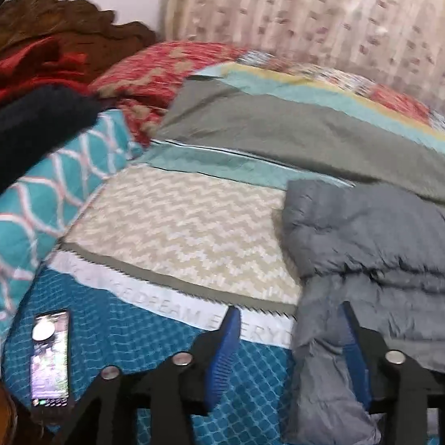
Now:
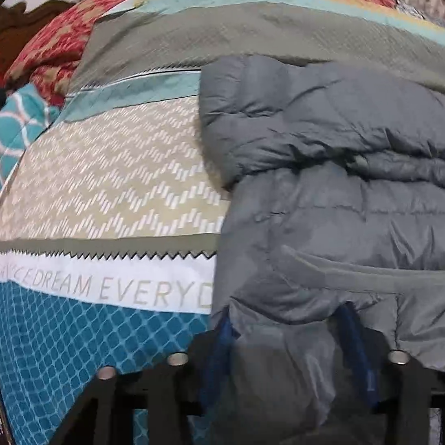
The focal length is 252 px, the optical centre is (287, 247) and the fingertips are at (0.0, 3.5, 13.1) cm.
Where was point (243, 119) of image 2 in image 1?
[315, 234]
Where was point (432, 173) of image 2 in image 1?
[422, 284]
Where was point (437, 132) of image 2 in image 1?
[433, 255]
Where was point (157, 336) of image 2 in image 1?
[253, 356]
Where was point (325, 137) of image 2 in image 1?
[363, 259]
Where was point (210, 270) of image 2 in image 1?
[289, 324]
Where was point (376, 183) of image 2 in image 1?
[386, 289]
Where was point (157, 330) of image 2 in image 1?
[253, 352]
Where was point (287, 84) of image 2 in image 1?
[342, 208]
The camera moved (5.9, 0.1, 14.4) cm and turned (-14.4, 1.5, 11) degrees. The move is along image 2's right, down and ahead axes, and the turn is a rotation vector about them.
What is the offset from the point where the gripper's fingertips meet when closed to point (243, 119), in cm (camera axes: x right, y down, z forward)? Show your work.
Same point in image 1: (315, 234)
Lens distortion: too large to triangulate
Depth ≈ 20.3 cm
Right of the camera ≈ -4.0 cm
Down from the camera ≈ -11.5 cm
From the fingertips = (right, down, depth) − fingertips = (-4.0, -11.5, 20.3) − (0.0, 3.5, 13.1) = (-4.0, -15.0, 7.2) cm
Between the fingers? no
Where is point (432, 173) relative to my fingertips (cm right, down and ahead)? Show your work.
Same point in image 1: (422, 284)
Lens distortion: too large to triangulate
Depth ≈ 20.6 cm
Right of the camera ≈ 14.1 cm
Down from the camera ≈ -7.1 cm
From the fingertips = (right, down, depth) − fingertips = (14.1, -7.1, 20.6) − (0.0, 3.5, 13.1) = (14.1, -10.6, 7.5) cm
Between the fingers? no
